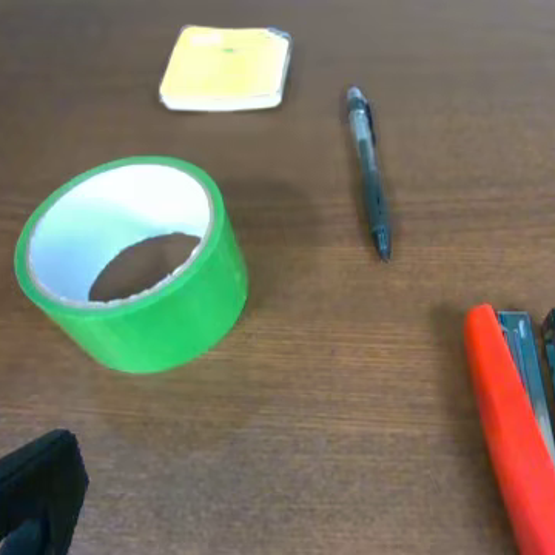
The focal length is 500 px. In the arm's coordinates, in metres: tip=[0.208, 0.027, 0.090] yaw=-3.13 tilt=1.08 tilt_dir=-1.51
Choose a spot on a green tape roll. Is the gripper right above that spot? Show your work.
Green tape roll: pixel (144, 198)
Spot straight below the gripper: (353, 539)
Error right in the picture ≈ -0.099 m
Error up in the picture ≈ 0.146 m
Picture right, in the arm's axes = (cos(yaw), sin(yaw)) = (cos(-3.13), sin(-3.13)) = (-1.000, -0.012)
Picture up, in the arm's axes = (-sin(yaw), cos(yaw)) = (0.012, -1.000)
Move = error right × picture right + error up × picture up = -0.099 × (-1.000, -0.012) + 0.146 × (0.012, -1.000) = (0.101, -0.145) m
Target = tip + move = (0.208, 0.027) + (0.101, -0.145) = (0.309, -0.118) m
Length of the move = √(0.101² + (-0.145)²) = 0.177 m
Lined up (within 0.02 m)? 0.177 ≥ 0.02, so no
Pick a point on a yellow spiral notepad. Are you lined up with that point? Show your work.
Yellow spiral notepad: pixel (227, 67)
Spot straight below the gripper: (353, 539)
Error right in the picture ≈ -0.082 m
Error up in the picture ≈ 0.291 m
Picture right, in the arm's axes = (cos(yaw), sin(yaw)) = (cos(-3.13), sin(-3.13)) = (-1.000, -0.012)
Picture up, in the arm's axes = (-sin(yaw), cos(yaw)) = (0.012, -1.000)
Move = error right × picture right + error up × picture up = -0.082 × (-1.000, -0.012) + 0.291 × (0.012, -1.000) = (0.085, -0.290) m
Target = tip + move = (0.208, 0.027) + (0.085, -0.290) = (0.293, -0.263) m
Length of the move = √(0.085² + (-0.290)²) = 0.302 m
Lined up (within 0.02 m)? 0.302 ≥ 0.02, so no
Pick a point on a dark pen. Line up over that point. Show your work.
Dark pen: pixel (359, 114)
Spot straight below the gripper: (353, 539)
Error right in the picture ≈ 0.009 m
Error up in the picture ≈ 0.234 m
Picture right, in the arm's axes = (cos(yaw), sin(yaw)) = (cos(-3.13), sin(-3.13)) = (-1.000, -0.012)
Picture up, in the arm's axes = (-sin(yaw), cos(yaw)) = (0.012, -1.000)
Move = error right × picture right + error up × picture up = 0.009 × (-1.000, -0.012) + 0.234 × (0.012, -1.000) = (-0.006, -0.234) m
Target = tip + move = (0.208, 0.027) + (-0.006, -0.234) = (0.202, -0.207) m
Length of the move = √((-0.006)² + (-0.234)²) = 0.234 m
Already lined up (within 0.02 m)? 0.234 ≥ 0.02, so no
